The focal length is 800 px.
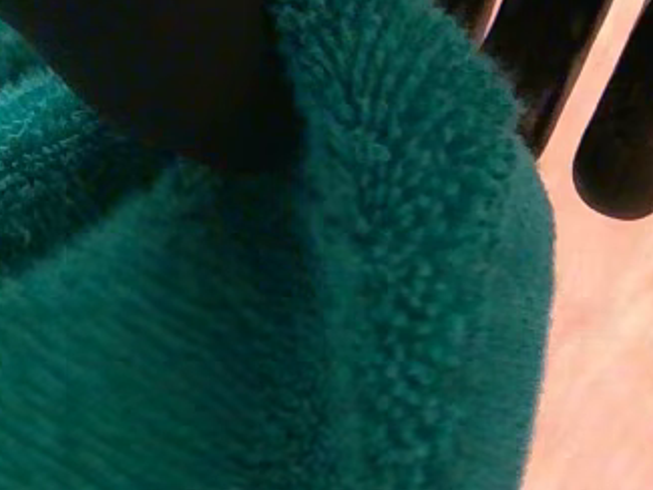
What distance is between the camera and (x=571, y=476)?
0.637 meters

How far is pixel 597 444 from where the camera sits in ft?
2.056

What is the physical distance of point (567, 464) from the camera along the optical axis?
63.8 cm

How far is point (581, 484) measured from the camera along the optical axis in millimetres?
634

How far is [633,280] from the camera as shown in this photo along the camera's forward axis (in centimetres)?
60.5
